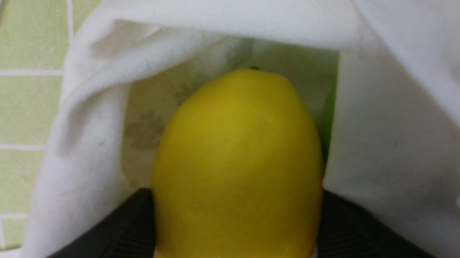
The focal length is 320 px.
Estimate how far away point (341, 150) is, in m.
0.105
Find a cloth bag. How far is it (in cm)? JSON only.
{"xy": [393, 163], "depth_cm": 10.0}
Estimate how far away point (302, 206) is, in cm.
10.3
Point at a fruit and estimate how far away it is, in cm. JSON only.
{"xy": [238, 170], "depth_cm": 9.6}
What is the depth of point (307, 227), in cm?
10.6
